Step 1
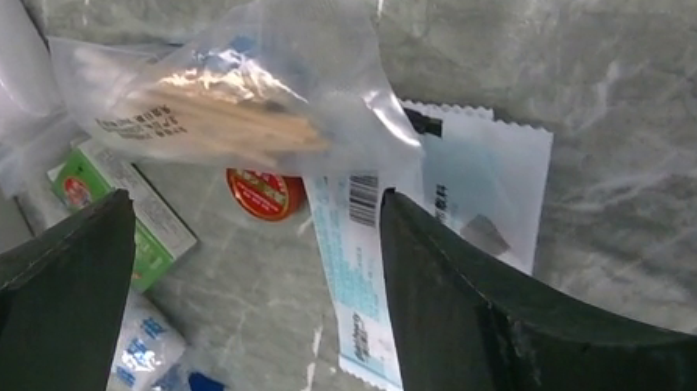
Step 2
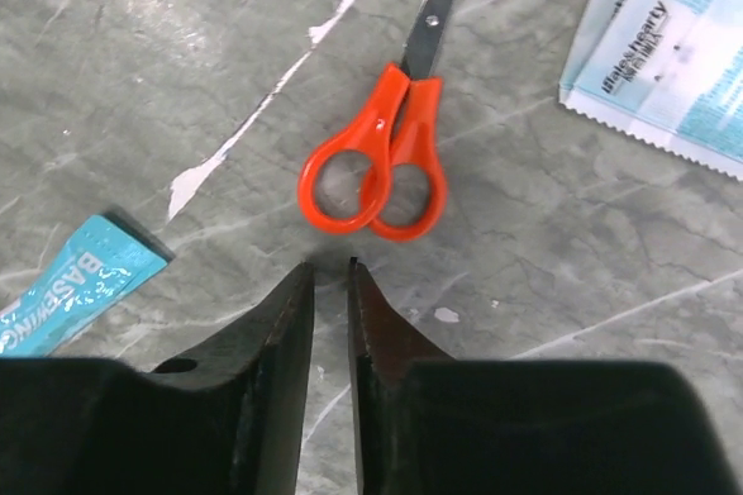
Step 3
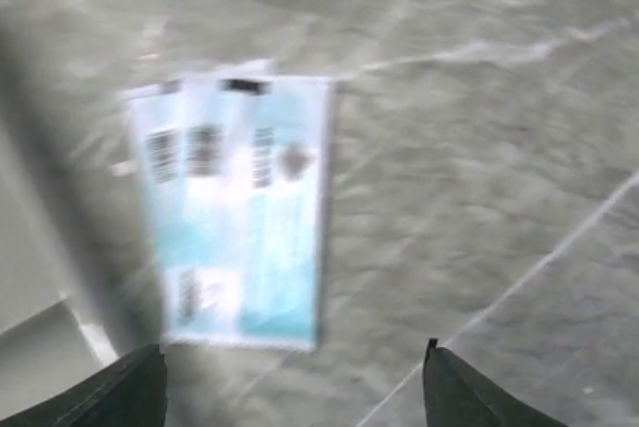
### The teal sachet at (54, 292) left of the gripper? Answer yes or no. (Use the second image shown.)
Yes

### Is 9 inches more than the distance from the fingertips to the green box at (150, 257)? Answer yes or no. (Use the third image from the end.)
Yes

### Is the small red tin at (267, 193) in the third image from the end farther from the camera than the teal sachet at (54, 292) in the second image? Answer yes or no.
Yes

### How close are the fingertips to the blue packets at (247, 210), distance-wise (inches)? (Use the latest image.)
Around 4.0 inches

